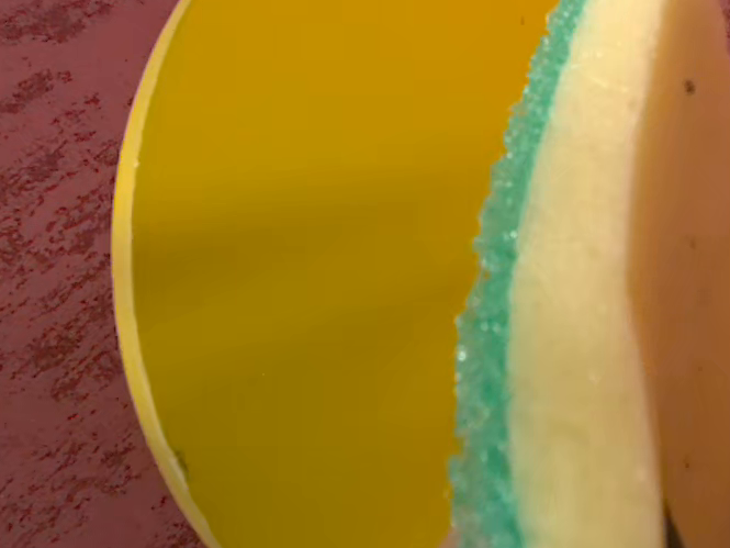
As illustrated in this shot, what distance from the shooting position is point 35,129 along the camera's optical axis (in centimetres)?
51.6

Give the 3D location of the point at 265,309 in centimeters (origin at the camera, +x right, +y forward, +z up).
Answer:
(-1.8, 16.6, -0.5)

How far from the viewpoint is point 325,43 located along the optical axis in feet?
0.569

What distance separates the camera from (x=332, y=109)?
0.570 ft

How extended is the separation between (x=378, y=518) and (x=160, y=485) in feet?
1.313

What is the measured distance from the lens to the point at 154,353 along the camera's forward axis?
15.7cm

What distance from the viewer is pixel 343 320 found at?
0.569ft

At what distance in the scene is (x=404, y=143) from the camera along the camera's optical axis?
18.2 centimetres

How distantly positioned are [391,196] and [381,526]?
0.066 metres

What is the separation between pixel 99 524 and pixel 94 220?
0.168 meters

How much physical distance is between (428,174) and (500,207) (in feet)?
0.327

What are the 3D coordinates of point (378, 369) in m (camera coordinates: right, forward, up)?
(0.005, 0.177, -0.018)

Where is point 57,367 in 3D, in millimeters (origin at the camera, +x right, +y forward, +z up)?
(-169, 524, -43)

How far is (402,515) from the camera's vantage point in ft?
0.588

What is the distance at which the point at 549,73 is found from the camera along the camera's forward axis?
0.300 ft

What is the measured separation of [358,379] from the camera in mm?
175

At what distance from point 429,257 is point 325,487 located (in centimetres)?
5.0
